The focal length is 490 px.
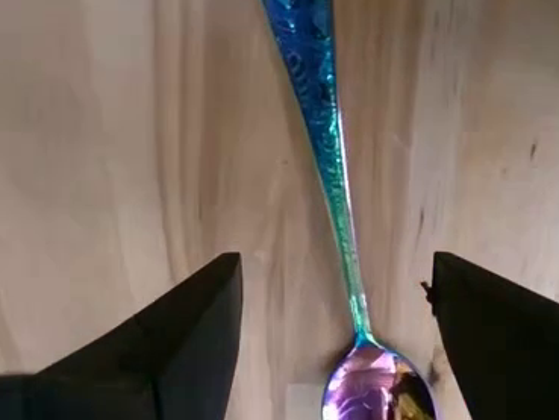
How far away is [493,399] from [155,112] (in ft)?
0.298

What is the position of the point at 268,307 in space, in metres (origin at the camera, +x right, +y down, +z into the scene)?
(-0.003, 0.027, 0.142)

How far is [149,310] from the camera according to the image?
3.04 inches

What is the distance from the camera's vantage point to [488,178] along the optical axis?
122mm

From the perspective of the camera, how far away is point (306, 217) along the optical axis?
0.128 metres

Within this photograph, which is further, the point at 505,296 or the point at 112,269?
the point at 112,269

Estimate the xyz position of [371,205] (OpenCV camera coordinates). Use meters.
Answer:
(0.024, -0.001, 0.126)

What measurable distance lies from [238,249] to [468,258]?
2.46 inches

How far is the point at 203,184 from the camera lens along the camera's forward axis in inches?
4.88

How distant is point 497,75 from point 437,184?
3.0cm

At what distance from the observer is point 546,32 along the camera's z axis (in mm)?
105

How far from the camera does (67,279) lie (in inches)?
5.44

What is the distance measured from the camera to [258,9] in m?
0.105

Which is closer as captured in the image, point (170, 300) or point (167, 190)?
point (170, 300)

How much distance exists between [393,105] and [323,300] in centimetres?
5.8

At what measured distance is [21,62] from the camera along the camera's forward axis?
0.364ft
